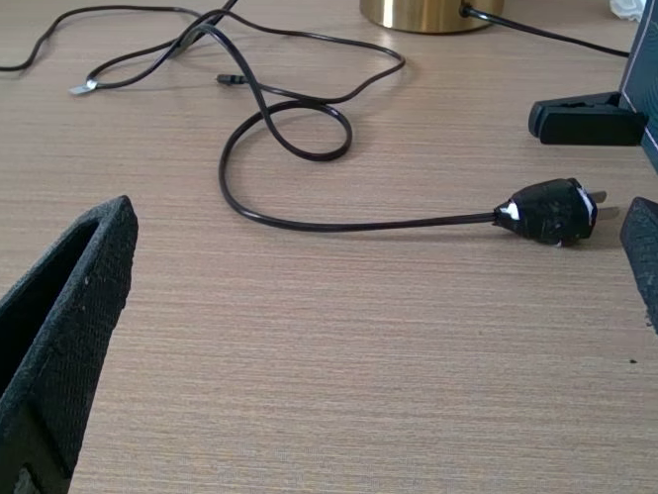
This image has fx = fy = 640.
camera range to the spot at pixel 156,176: 35 cm.
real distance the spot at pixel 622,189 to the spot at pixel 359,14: 28 cm.
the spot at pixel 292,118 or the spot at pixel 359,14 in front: The spot at pixel 292,118.
